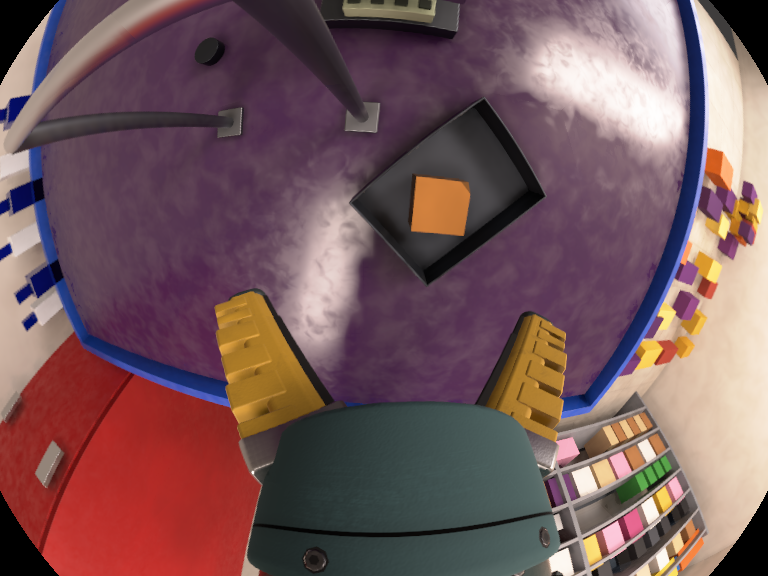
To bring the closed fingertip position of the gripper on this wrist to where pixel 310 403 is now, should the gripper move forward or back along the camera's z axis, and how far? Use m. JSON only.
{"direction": "back", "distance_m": 0.057}

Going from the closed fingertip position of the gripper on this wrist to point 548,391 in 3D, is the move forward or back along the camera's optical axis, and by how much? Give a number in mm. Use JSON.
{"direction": "back", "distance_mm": 48}

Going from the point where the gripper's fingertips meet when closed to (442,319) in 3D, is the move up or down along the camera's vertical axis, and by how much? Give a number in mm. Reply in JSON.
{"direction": "down", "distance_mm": 38}

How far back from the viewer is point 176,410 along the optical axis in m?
0.82

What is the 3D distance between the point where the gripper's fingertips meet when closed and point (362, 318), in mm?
346

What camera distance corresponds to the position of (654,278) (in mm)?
418

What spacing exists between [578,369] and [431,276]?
1.785 feet

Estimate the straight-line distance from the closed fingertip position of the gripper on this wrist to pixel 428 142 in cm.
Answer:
29.7

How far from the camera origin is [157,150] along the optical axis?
0.29 meters

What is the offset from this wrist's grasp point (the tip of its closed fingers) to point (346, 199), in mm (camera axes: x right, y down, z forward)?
(-59, -145, 240)

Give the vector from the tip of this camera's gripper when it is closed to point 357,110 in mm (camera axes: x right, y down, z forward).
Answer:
(-31, -189, 94)

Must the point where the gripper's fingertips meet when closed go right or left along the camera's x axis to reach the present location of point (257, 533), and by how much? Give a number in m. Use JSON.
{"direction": "left", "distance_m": 0.027}

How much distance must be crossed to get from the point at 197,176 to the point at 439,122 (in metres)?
0.39

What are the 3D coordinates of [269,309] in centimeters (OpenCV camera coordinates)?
(-4.5, 0.8, 9.6)

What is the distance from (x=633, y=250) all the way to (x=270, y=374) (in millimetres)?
661

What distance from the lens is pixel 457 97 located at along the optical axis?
282 millimetres

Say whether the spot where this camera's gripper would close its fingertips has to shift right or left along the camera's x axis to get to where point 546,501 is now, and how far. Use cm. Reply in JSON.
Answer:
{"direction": "right", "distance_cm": 2.6}

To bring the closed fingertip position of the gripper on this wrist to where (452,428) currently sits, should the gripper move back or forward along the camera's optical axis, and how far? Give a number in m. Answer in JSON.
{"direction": "back", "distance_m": 0.078}

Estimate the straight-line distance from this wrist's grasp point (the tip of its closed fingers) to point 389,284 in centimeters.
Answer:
30.9

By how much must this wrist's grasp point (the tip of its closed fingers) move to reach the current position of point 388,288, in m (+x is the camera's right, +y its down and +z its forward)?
(0.002, -0.018, 0.312)
